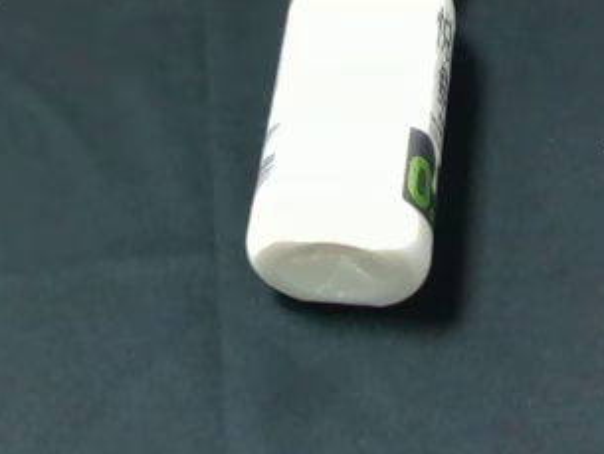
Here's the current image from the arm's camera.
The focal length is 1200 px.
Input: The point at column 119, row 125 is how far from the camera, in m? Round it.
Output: Around 0.43 m.
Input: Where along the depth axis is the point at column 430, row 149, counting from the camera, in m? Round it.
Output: Around 0.37 m.
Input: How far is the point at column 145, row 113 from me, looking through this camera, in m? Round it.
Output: Around 0.43 m.
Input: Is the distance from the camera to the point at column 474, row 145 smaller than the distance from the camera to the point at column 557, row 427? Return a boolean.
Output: False
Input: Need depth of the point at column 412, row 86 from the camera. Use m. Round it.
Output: Around 0.38 m.
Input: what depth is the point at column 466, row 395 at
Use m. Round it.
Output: Around 0.37 m.
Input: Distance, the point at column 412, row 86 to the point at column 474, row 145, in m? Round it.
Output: Around 0.05 m.
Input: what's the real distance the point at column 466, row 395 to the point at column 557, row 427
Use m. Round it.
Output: Around 0.03 m.
